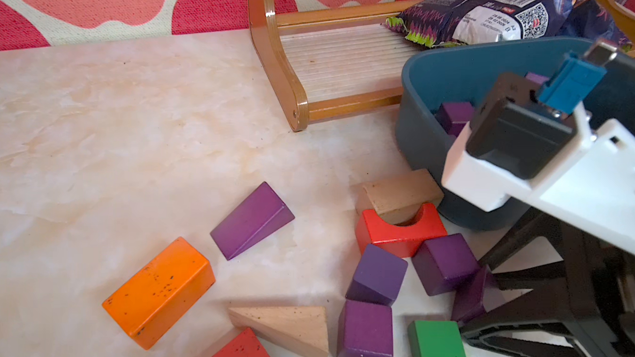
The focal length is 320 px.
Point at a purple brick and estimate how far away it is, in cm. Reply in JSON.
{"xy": [474, 294], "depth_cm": 20.2}
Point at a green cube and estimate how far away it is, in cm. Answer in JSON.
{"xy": [439, 349], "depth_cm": 19.7}
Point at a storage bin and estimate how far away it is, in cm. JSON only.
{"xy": [415, 142], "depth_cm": 27.3}
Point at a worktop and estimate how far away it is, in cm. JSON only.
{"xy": [4, 166], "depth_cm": 27.4}
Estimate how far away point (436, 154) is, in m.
0.245
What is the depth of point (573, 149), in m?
0.110
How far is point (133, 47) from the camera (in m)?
0.386
